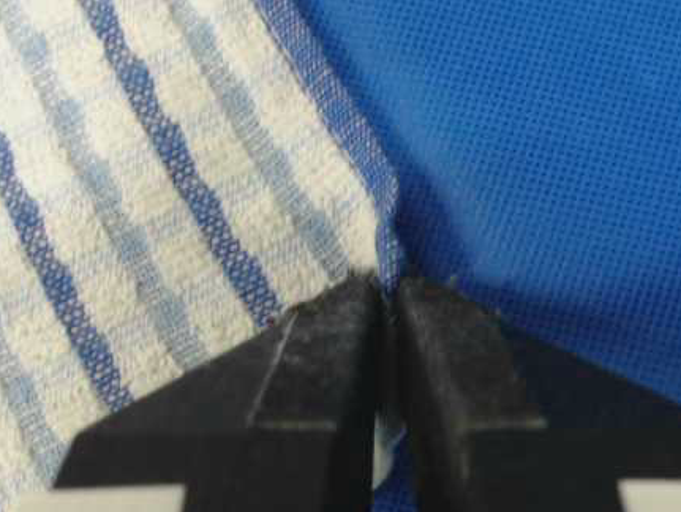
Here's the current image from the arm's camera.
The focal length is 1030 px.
**Question:** What's the range from the camera to the surface at (590, 84)? Tell me briefly.
**Answer:** The camera sees the surface at (590, 84) at a depth of 6.4 inches.

**Question:** How far back from the lens is the surface at (221, 263)? Tell me briefly.
**Answer:** Measured from the camera, the surface at (221, 263) is 6.9 inches away.

**Question:** Measure how far the surface at (590, 84) and the surface at (272, 231) are from each other. Tell me briefly.
**Answer:** The distance separating the surface at (590, 84) and the surface at (272, 231) is roughly 2.3 inches.

